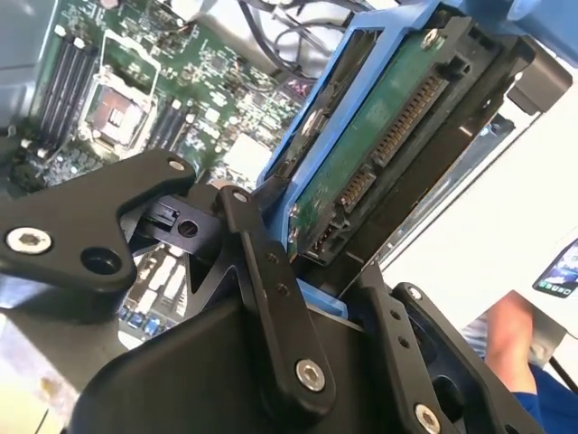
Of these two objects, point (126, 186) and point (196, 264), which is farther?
point (196, 264)

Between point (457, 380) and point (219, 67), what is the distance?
0.40 m

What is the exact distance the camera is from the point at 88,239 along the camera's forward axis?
0.07 metres

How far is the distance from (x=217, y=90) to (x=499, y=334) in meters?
0.88

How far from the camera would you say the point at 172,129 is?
44.4 cm

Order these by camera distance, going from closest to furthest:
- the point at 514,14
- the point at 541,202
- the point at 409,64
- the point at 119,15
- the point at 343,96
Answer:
the point at 514,14, the point at 409,64, the point at 343,96, the point at 119,15, the point at 541,202

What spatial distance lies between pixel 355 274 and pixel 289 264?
0.104ft

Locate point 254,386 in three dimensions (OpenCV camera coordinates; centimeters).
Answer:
(-0.6, 3.2, 6.7)

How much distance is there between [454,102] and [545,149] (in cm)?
44.7

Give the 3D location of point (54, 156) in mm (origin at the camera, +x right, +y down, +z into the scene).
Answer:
(-305, -76, 465)

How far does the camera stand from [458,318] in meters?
0.60

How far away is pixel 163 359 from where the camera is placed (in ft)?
0.21

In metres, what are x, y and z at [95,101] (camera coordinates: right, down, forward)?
(-0.232, -0.137, 0.429)

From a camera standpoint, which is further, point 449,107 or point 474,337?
point 474,337

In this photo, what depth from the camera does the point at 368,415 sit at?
73 millimetres

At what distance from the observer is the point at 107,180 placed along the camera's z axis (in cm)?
8.8

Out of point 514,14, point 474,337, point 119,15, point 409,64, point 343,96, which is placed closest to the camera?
point 514,14

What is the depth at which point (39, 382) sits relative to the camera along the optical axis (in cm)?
6.0

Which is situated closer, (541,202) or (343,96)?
(343,96)

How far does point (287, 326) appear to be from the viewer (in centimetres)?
7.4

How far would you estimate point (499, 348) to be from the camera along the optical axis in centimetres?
86.8

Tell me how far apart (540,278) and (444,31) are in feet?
2.59
